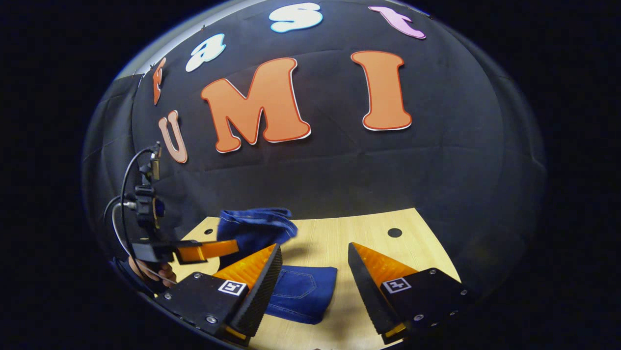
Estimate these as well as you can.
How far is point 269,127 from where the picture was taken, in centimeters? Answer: 46.6 cm.
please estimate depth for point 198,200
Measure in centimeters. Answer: 73.2 cm.
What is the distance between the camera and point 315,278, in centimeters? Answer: 35.9 cm.
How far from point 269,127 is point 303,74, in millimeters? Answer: 214 mm.
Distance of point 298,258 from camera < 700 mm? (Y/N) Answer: Y.
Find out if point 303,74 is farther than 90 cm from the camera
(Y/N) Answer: N.
